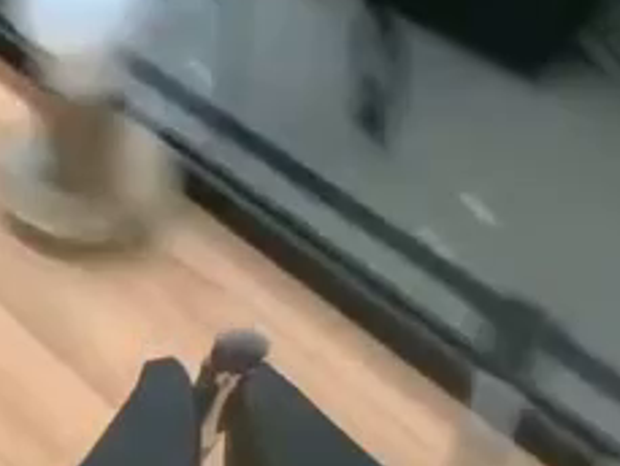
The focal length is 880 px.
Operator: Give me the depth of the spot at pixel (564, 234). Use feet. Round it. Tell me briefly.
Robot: Somewhere near 7 feet.
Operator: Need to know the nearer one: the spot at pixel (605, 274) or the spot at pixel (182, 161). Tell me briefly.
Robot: Going with the spot at pixel (182, 161).
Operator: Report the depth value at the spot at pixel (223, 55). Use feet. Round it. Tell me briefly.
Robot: Roughly 7 feet from the viewpoint.
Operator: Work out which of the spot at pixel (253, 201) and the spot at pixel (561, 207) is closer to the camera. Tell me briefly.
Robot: Pretty sure it's the spot at pixel (253, 201).
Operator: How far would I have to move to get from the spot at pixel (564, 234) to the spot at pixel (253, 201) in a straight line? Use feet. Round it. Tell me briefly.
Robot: Close to 5 feet.
